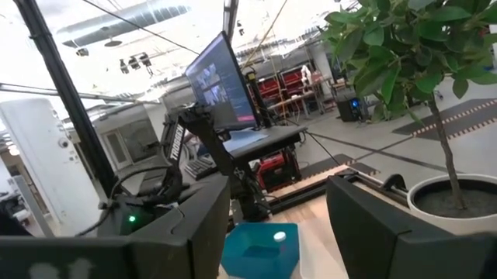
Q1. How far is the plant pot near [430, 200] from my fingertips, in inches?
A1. My estimate: 16.9 in.

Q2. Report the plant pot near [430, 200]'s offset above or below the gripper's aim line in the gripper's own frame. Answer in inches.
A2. Move the gripper 7.2 in down.

